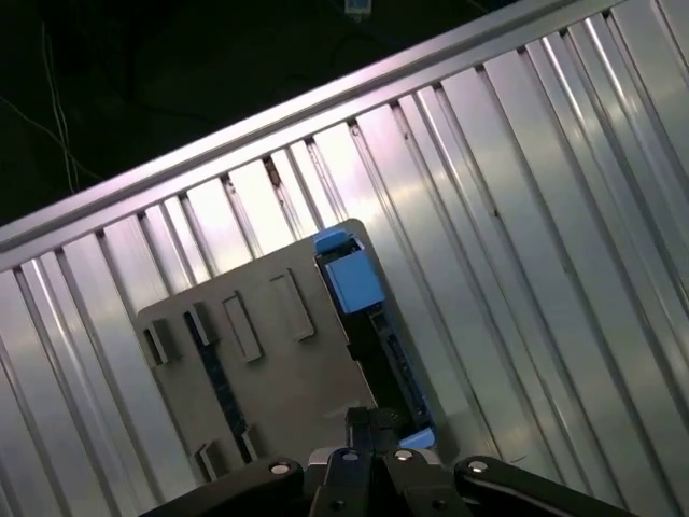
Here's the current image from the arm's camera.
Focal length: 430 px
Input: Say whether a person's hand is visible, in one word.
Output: No
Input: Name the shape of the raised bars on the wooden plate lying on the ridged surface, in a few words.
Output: Narrow rectangles, but the plate is grey, not wooden
Input: When you look at this photo, can you tell me which of the two, pixel column 315, row 315 or the point seen at column 350, row 280, is positioned farther away from the camera that took it?
Output: My answer is pixel column 315, row 315.
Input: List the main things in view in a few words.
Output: Ridged metal surface, grey plate with blue parts, black gripper, thin cables
Input: Estimate the distance from the camera to the point seen at column 270, row 377.
Output: I'd estimate 35.5 centimeters.
